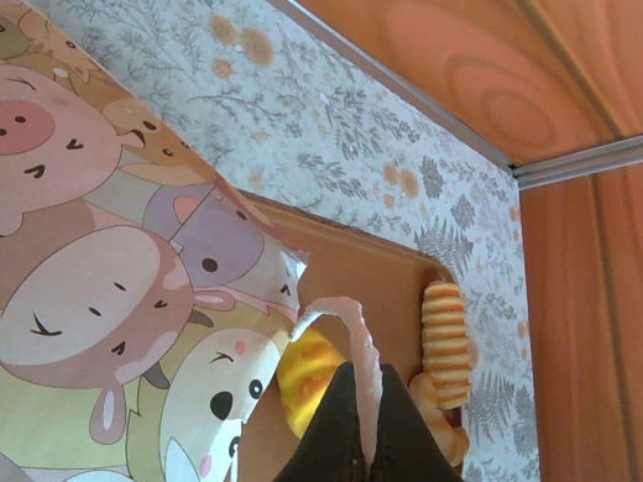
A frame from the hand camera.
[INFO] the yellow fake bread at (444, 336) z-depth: 0.559 metres.
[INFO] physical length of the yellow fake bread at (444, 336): 0.144 metres.
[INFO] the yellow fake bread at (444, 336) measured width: 0.056 metres.
